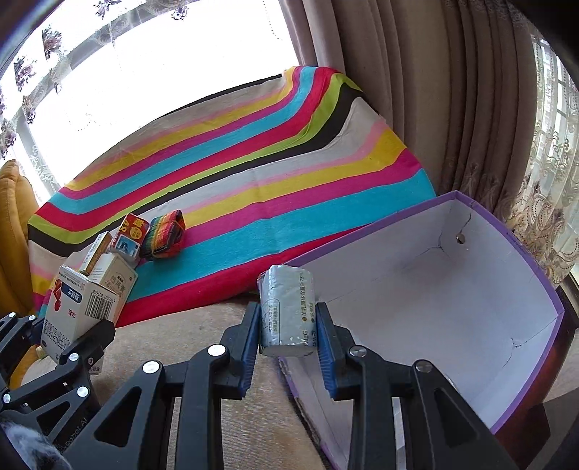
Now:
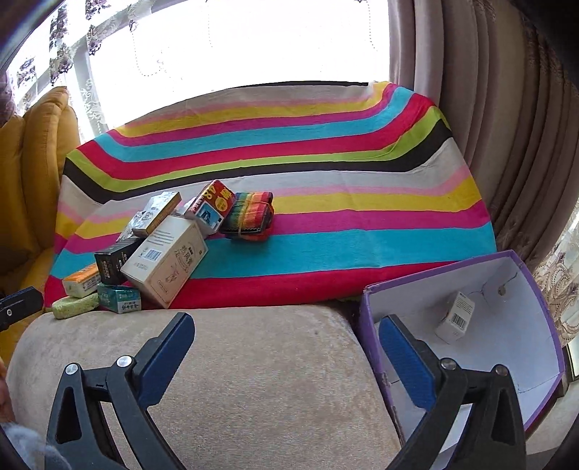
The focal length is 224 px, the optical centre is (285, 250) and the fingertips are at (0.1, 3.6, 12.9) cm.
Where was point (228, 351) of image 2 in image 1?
[128, 352]
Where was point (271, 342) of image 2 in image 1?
[158, 340]
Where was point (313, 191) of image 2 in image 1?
[224, 196]
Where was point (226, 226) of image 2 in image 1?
[144, 250]
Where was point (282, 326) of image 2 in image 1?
[173, 327]
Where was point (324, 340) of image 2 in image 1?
[207, 333]
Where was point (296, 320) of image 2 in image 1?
[189, 320]
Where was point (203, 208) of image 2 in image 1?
[120, 241]
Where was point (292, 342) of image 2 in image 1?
[175, 338]
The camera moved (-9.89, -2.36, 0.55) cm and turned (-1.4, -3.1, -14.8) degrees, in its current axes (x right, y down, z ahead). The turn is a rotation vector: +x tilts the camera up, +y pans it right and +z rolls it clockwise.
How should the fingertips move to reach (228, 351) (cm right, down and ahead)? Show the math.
In image 1: (128, 352)
Lens distortion: too large to triangulate
Estimated depth ≈ 13.6 cm
Right of the camera ≈ -3.8 cm
Down from the camera ≈ 6.8 cm
Offset = (right, down, depth) - fingertips = (-3.8, 6.8, 13.6) - (0.1, 3.6, 12.9) = (-3.9, 3.2, 0.7) cm
Would closing now pinch that exact spot? no
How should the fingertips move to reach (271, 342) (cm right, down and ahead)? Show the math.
In image 1: (158, 340)
Lens distortion: too large to triangulate
Estimated depth ≈ 15.0 cm
Right of the camera ≈ -1.0 cm
Down from the camera ≈ 6.6 cm
Offset = (right, down, depth) - fingertips = (-1.0, 6.6, 15.0) - (0.1, 3.6, 12.9) = (-1.1, 3.0, 2.1) cm
Would closing now pinch that exact spot? no
